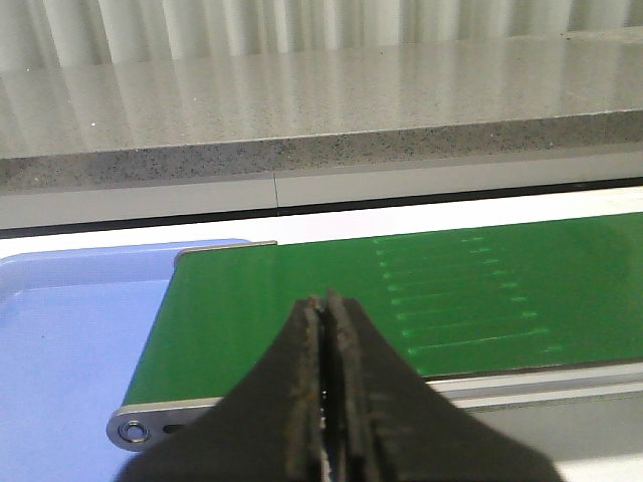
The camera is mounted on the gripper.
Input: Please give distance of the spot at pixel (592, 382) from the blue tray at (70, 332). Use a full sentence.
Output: Taking depth into account, the spot at pixel (592, 382) and the blue tray at (70, 332) are 37.2cm apart.
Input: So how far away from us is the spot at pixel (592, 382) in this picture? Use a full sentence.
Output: Relative to the camera, the spot at pixel (592, 382) sits at a depth of 25.2cm.
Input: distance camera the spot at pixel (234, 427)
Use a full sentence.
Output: The distance between the camera and the spot at pixel (234, 427) comes out to 6.4cm.
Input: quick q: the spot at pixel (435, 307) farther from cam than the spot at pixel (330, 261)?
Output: Nope.
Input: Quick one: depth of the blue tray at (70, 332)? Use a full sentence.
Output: Relative to the camera, the blue tray at (70, 332) sits at a depth of 40.2cm.
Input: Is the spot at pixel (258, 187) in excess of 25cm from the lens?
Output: Yep.
